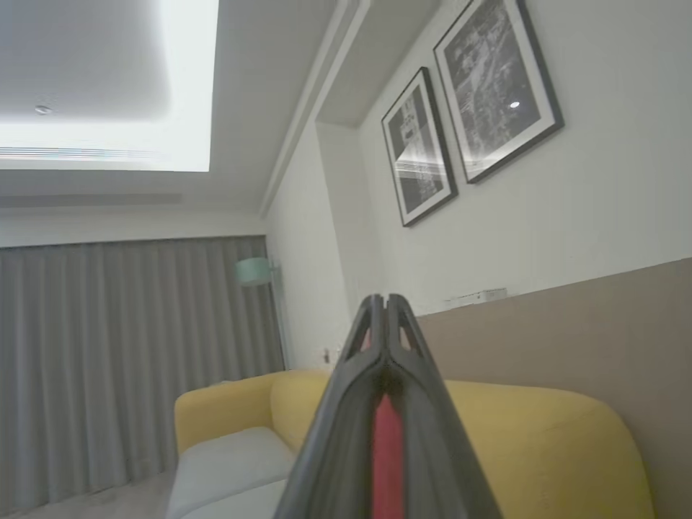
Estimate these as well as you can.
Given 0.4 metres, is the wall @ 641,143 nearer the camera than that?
No.
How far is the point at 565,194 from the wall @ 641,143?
0.24 metres.
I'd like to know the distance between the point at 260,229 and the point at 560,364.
3.57 metres.
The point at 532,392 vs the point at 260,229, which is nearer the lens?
The point at 532,392.
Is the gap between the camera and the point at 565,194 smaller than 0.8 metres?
No.
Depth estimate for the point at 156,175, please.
3.14 metres.
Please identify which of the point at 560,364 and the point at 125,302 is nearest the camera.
The point at 560,364.
